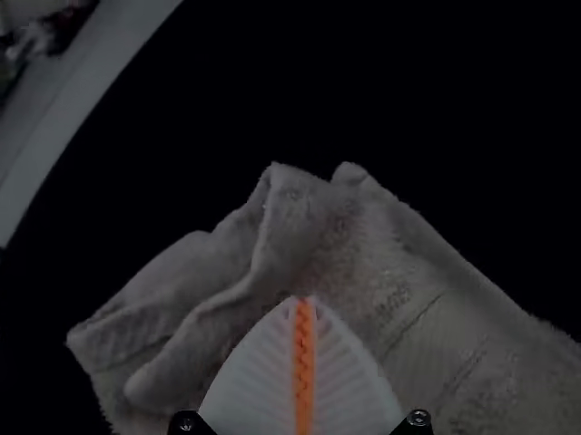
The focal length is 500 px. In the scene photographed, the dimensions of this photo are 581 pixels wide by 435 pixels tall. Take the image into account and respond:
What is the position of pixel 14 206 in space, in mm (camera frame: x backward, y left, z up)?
(-496, 330, 26)

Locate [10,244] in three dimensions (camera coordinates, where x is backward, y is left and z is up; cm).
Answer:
(-45.9, 31.2, -1.7)

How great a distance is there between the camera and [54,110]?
558mm

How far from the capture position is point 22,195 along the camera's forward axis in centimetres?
49.7

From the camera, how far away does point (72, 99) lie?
1.732 feet

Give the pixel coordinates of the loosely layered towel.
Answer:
(390, 254)

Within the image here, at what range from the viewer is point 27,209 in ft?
1.50

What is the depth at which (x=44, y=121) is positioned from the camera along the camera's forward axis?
0.57 meters

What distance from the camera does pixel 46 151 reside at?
502mm

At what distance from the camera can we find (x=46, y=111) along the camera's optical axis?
1.923 ft

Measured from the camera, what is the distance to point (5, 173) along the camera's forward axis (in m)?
0.59
